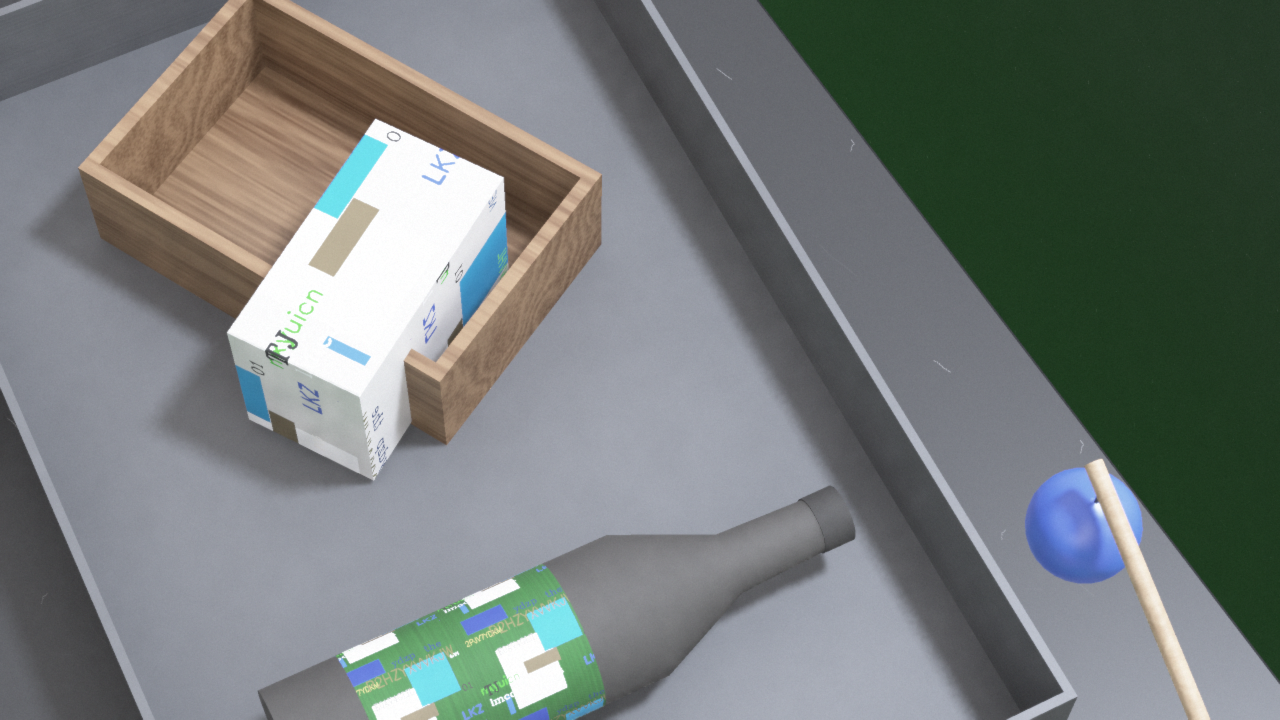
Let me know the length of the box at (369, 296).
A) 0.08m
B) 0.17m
B
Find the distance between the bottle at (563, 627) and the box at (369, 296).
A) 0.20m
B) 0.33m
A
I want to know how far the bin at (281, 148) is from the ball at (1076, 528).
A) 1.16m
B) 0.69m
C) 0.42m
B
